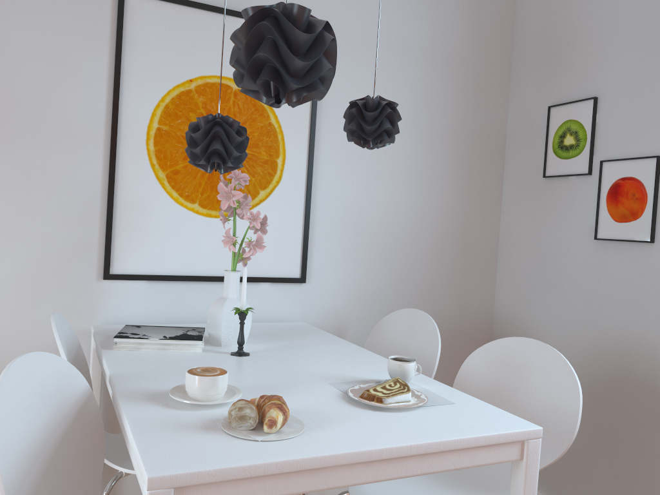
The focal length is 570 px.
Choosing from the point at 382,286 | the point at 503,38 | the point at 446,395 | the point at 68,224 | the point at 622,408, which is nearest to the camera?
the point at 446,395

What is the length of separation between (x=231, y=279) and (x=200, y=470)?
0.96 metres

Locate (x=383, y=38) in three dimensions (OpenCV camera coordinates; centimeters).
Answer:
(31, -89, 251)

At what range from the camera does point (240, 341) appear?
172cm

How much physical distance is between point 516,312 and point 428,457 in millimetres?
1762

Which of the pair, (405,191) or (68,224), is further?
(405,191)

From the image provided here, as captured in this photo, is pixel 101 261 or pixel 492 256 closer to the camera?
pixel 101 261

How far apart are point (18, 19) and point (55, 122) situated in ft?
1.15

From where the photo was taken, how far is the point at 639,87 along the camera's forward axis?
2.20 metres

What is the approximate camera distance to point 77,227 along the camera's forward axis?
6.64 ft

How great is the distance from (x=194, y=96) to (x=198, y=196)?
38 centimetres

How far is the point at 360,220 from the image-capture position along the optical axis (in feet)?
8.22

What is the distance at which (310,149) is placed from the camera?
237cm

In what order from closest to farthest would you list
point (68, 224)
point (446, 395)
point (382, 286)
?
point (446, 395)
point (68, 224)
point (382, 286)

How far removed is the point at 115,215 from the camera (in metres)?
2.07

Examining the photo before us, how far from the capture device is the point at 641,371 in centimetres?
214

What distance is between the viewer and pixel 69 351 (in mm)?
1747

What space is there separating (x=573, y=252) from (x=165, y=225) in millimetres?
1695

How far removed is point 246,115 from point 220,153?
0.81m

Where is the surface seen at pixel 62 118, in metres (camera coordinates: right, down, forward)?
(-0.87, -0.43, 1.99)

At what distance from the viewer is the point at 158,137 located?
2.12 m

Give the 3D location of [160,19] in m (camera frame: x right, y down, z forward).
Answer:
(-0.56, -0.81, 2.10)

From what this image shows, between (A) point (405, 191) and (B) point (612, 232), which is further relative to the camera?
(A) point (405, 191)
